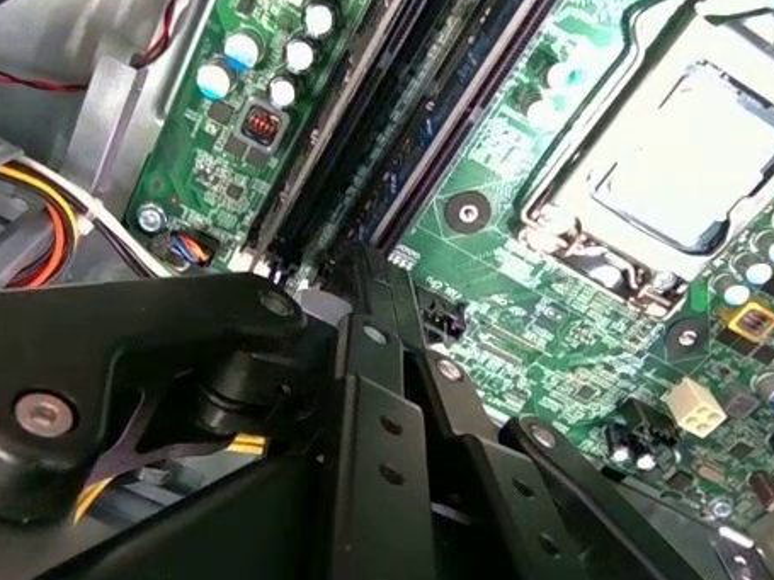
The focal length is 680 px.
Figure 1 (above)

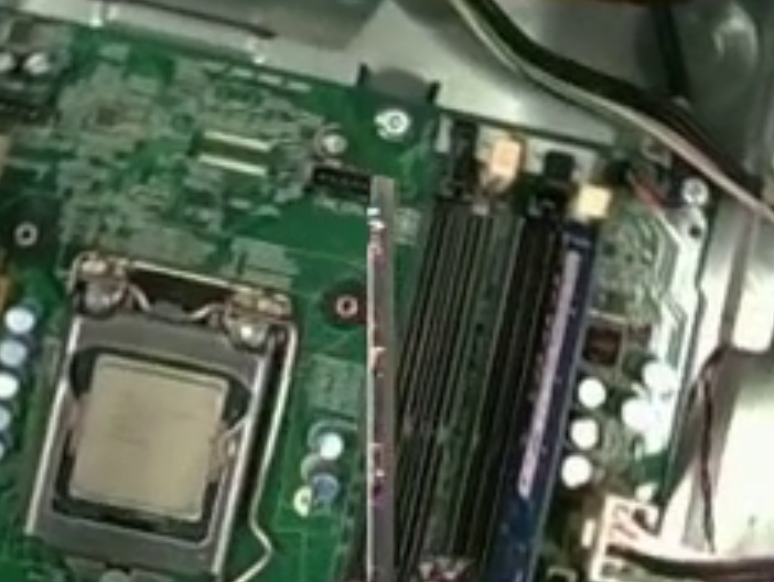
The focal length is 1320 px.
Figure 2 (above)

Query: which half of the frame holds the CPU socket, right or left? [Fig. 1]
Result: Right.
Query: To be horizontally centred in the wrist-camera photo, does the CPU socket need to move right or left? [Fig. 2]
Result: Right.
